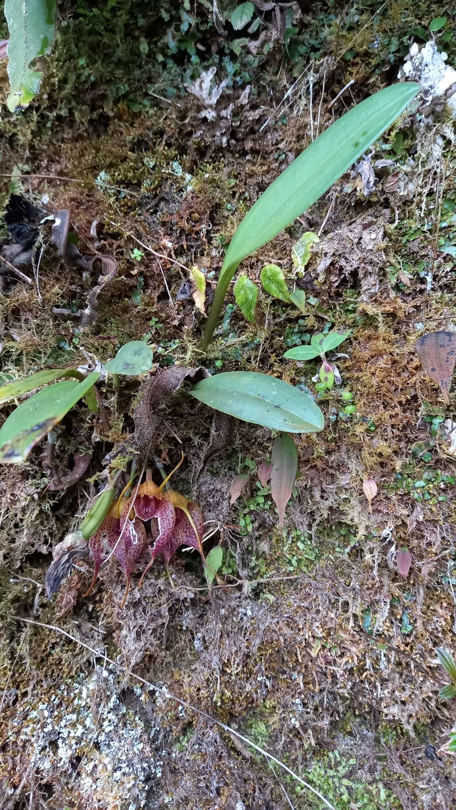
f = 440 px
measured depth of the long narrow green leaf located at 309,179 ... 0.209 m
viewer distance to the reddish brown leaf located at 283,472 ... 0.268 m
the reddish brown leaf located at 283,472 width ... 0.015 m
the spotted petal located at 129,547 breadth ... 0.018 m
the long narrow green leaf located at 309,179 length estimate ... 0.160 m
camera depth of the spotted petal located at 129,547 ... 0.265 m
